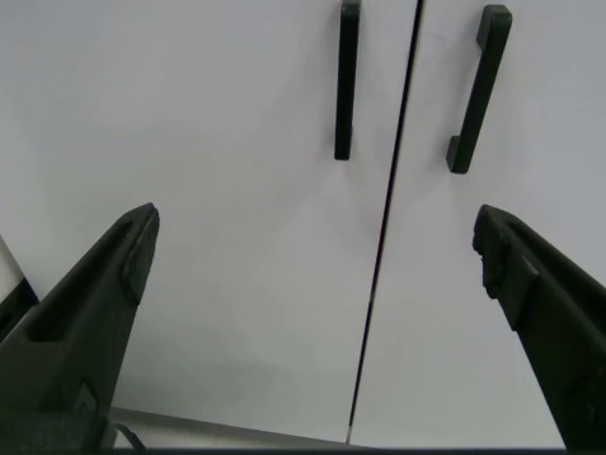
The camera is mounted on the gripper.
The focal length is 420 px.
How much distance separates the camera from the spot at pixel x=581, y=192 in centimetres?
30 centimetres
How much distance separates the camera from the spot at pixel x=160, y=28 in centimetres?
29 centimetres
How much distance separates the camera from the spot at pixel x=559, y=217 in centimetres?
32 centimetres
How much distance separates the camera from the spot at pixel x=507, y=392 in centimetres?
44 centimetres
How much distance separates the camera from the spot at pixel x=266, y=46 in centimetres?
28 centimetres
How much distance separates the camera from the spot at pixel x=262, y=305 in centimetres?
43 centimetres
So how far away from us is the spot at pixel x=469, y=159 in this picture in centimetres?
28 centimetres
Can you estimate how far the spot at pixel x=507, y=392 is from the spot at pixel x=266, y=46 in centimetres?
41 centimetres
